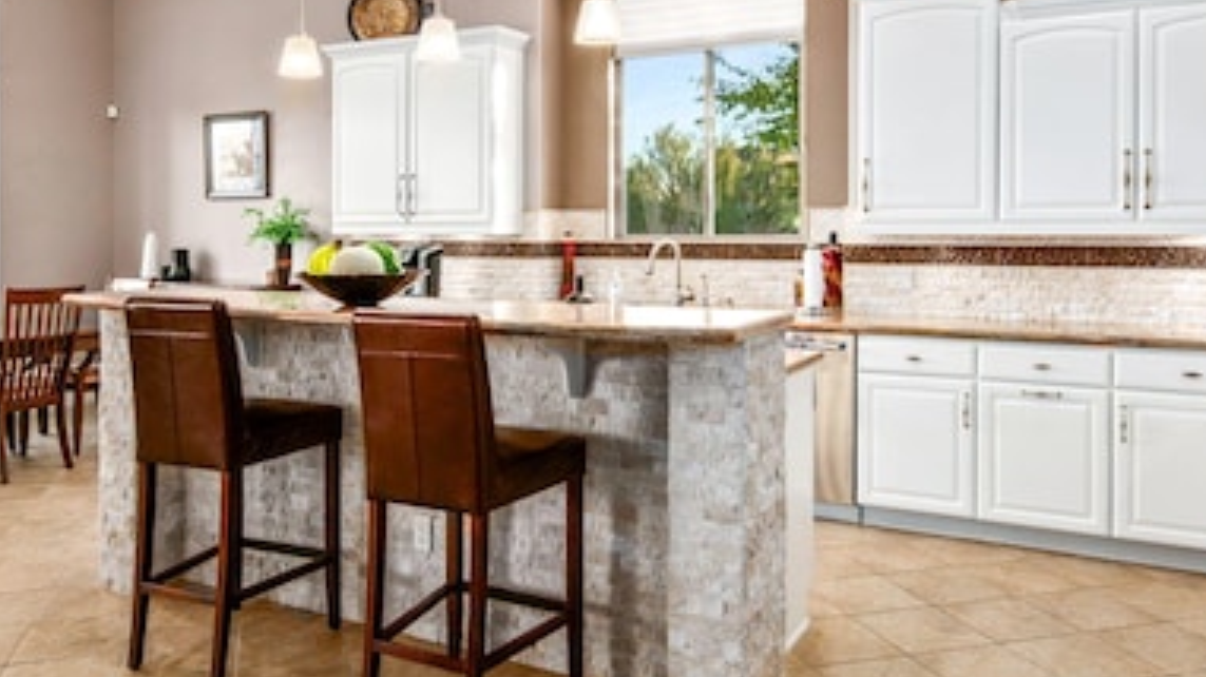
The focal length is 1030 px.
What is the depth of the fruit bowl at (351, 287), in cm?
297.9
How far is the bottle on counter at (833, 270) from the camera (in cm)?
484.0
